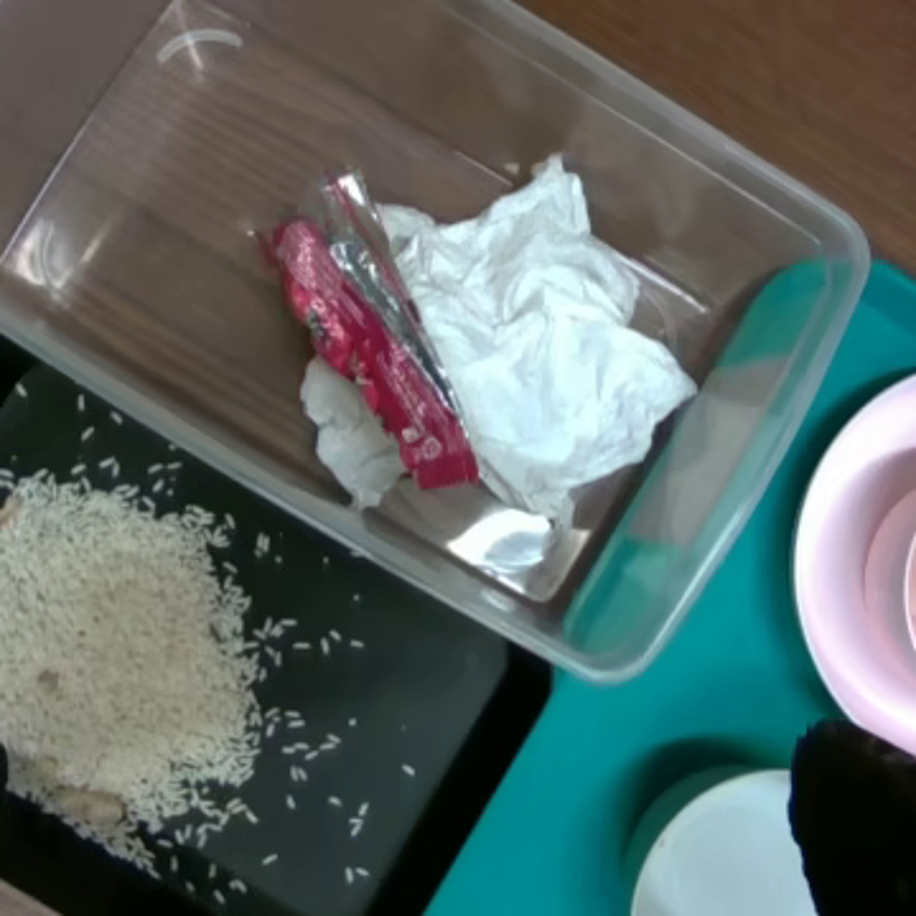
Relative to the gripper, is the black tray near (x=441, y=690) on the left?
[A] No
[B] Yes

A

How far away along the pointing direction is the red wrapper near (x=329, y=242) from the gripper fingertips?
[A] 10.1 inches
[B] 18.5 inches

A

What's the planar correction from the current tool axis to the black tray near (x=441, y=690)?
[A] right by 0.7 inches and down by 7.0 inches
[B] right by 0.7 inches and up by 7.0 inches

A

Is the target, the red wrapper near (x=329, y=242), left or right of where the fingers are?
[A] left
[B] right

A

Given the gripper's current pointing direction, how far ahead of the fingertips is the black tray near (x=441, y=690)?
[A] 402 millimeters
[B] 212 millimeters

B

